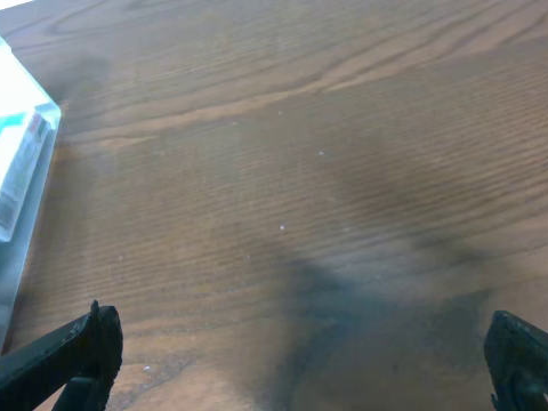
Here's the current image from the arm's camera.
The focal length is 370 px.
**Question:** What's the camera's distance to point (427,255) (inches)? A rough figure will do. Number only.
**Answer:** 8

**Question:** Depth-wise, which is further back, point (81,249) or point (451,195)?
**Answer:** point (81,249)

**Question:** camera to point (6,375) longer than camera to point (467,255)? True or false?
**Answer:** false

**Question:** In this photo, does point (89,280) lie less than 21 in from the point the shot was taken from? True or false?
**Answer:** true

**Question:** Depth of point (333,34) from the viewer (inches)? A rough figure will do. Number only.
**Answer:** 13

